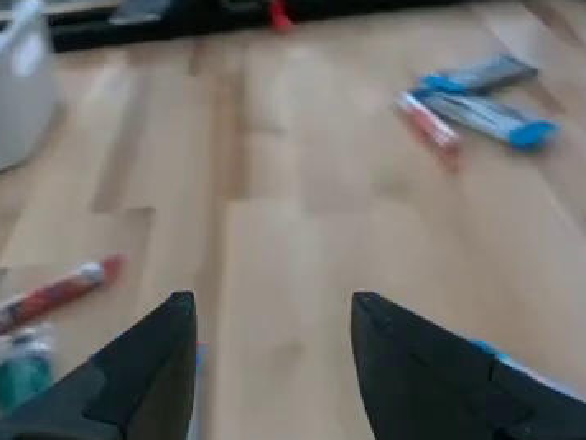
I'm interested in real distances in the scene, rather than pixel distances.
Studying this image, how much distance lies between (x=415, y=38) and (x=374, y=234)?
0.852ft

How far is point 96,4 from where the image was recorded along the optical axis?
59.1 centimetres

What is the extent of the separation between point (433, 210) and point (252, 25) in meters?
0.32

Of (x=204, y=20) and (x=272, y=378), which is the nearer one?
(x=272, y=378)

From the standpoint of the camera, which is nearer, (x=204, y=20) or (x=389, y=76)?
(x=389, y=76)

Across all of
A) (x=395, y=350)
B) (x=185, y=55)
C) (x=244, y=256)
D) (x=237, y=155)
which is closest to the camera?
(x=395, y=350)

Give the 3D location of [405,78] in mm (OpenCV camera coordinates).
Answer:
(84, -108, 420)

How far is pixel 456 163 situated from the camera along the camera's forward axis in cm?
33.0

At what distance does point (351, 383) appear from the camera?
0.717ft

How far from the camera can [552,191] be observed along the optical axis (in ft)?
1.00

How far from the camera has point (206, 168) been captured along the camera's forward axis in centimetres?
34.3

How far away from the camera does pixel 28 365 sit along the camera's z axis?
220mm

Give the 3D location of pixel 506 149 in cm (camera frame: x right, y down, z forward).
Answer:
(12.7, -4.3, 33.8)

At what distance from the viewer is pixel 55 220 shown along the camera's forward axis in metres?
0.31

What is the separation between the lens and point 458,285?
0.838 ft

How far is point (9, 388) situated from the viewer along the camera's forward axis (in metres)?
0.21

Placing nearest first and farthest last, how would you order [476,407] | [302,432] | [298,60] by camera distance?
[476,407], [302,432], [298,60]

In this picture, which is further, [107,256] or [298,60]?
[298,60]

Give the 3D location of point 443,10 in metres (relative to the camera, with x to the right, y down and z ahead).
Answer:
(0.140, -0.197, 0.522)

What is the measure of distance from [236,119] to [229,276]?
16.0 cm

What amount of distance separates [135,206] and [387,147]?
0.16 metres

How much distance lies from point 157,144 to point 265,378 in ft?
0.69

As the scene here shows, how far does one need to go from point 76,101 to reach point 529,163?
1.132 feet
